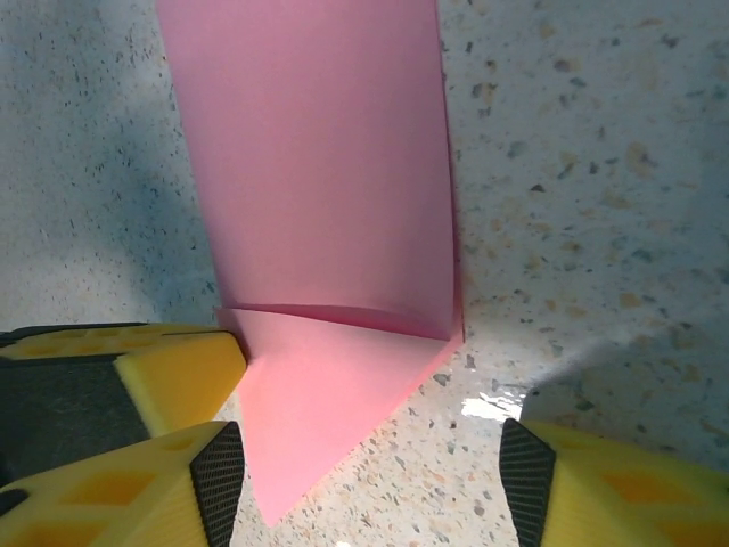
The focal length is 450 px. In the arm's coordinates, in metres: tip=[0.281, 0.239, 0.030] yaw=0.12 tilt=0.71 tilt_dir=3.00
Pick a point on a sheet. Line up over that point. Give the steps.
Sheet: pixel (320, 171)
Going straight down, the gripper lands at: (431, 397)
Gap right in the image ~ -0.034 m
Gap up in the image ~ 0.053 m
Image right, in the arm's axes = (cos(yaw), sin(yaw)) = (cos(0.12), sin(0.12)) = (0.993, 0.120)
Image up, in the arm's axes = (-sin(yaw), cos(yaw)) = (-0.120, 0.993)
Move = gap right * image right + gap up * image up = -0.034 * (0.993, 0.120) + 0.053 * (-0.120, 0.993) = (-0.040, 0.049) m
Goal = tip + move = (0.281, 0.239) + (-0.040, 0.049) = (0.241, 0.288) m
Distance to move = sqrt((-0.040)**2 + 0.049**2) = 0.063 m
Already lined up (within 0.02 m)? 0.063 >= 0.02, so no
